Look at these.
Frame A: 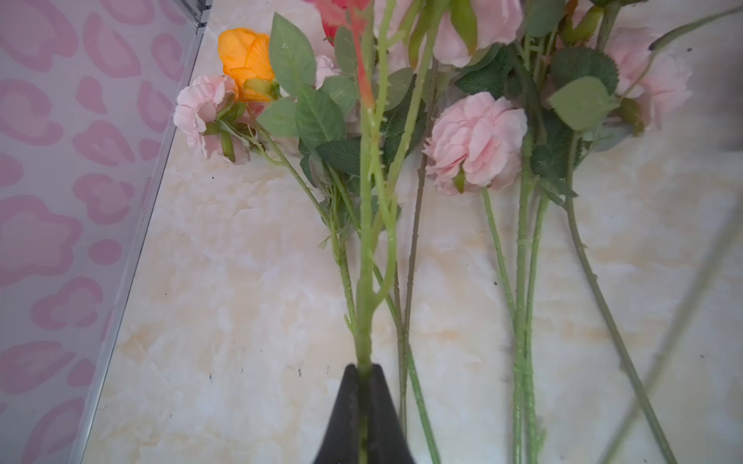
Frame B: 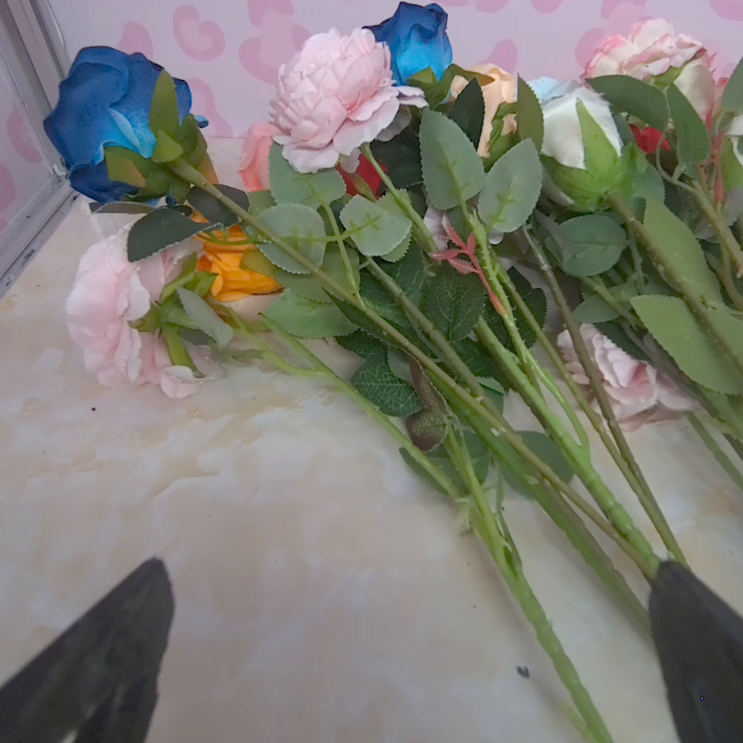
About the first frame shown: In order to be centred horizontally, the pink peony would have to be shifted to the right.
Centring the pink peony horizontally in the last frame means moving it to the left.
